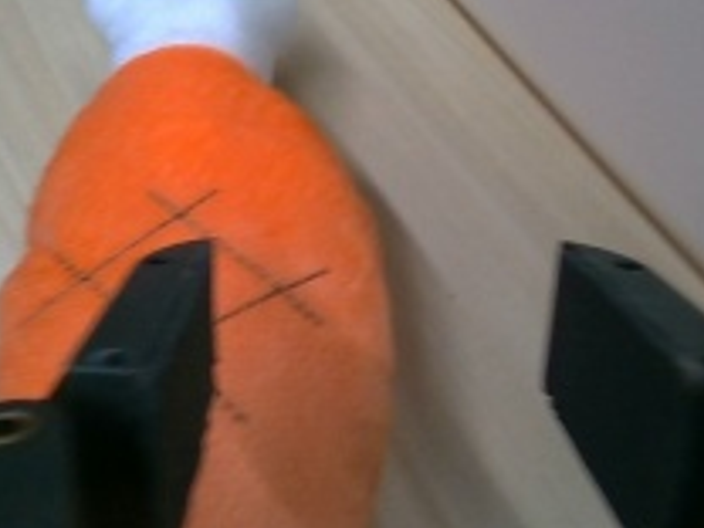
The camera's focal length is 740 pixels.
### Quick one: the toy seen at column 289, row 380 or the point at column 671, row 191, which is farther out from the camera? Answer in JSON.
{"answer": "point at column 671, row 191"}

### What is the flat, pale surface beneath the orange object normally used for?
It supports whatever is placed on it.

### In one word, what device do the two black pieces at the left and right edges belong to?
Gripper

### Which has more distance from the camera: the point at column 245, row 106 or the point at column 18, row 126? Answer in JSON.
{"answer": "point at column 18, row 126"}

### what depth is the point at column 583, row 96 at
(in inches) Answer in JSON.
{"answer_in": 7.5}

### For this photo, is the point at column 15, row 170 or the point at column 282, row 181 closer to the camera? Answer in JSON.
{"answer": "point at column 282, row 181"}

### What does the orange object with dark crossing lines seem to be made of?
Soft, fuzzy fabric

